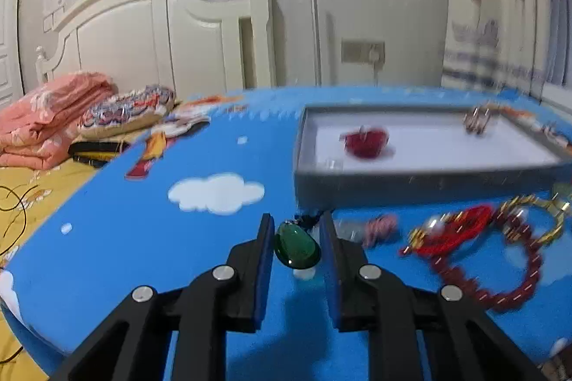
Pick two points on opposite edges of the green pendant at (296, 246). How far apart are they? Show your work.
Actual span ~ 1.8 cm
Opposite edges: (283, 264), (307, 232)
Apparent span = sqrt((307 - 283)**2 + (264 - 232)**2) = 40 px
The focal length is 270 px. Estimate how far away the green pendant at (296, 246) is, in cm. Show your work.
Distance = focal length * actual span / apparent span = 270 * 1.8 / 40 = 12.2 cm
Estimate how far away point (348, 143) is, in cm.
25.2
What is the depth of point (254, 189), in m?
0.226
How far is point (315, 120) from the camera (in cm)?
33.5
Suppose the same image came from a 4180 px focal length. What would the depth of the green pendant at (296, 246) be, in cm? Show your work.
Distance = focal length * actual span / apparent span = 4180 * 1.8 / 40 = 188.1 cm
